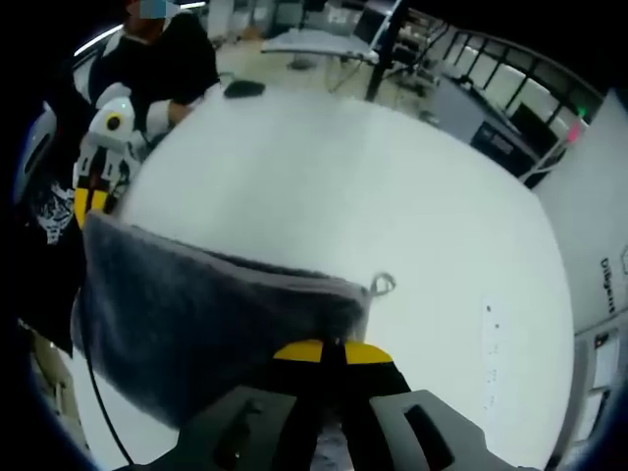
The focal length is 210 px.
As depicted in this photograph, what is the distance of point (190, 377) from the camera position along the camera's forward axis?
0.125 meters

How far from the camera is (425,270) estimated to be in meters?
0.235

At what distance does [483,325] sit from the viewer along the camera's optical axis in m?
0.214

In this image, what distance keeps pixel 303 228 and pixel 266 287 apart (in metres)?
0.082

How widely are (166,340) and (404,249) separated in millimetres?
281

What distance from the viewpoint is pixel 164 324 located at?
143 millimetres

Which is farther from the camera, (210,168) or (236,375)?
(210,168)

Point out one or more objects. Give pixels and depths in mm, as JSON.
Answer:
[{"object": "towel", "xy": [206, 314], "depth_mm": 160}, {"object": "white desk", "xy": [392, 185], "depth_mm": 291}]

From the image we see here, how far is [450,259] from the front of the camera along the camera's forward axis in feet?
0.824

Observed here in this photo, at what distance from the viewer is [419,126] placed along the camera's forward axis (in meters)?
0.424

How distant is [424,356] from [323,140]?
1.109 feet

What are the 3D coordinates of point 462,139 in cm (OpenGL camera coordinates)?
(130.3, 101.6, -150.8)

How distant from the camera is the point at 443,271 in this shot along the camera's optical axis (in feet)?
0.786

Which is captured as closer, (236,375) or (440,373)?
(236,375)

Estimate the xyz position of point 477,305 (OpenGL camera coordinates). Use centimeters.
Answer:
(20.8, -8.5, -22.6)

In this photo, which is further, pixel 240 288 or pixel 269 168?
pixel 269 168

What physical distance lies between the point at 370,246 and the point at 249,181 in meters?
0.173

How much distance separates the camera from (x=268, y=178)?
10.00 inches
